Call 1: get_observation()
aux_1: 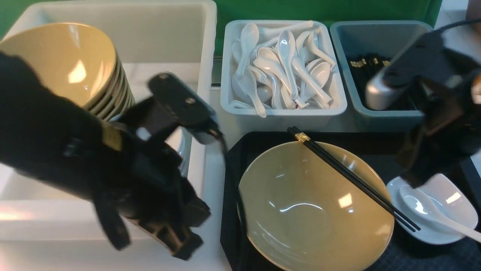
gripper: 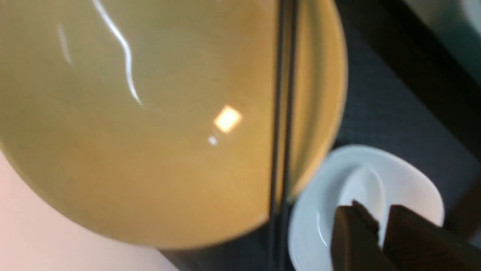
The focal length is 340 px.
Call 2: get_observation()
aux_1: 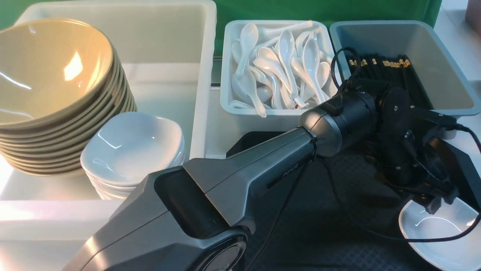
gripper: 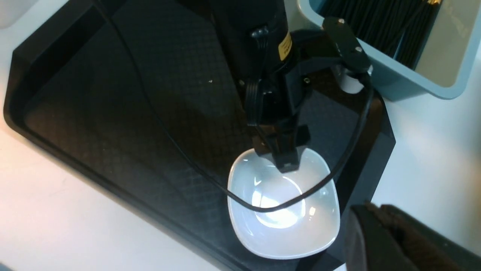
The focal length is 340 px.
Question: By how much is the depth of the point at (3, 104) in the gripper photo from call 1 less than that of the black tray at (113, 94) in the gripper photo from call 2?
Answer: 19.7 centimetres

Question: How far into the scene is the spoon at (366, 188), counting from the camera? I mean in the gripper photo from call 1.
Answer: ~30.4 centimetres

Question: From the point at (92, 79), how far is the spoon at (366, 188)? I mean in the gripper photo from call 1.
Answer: ~24.9 centimetres

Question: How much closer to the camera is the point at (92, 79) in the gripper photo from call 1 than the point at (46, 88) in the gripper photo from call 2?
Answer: 13.6 centimetres

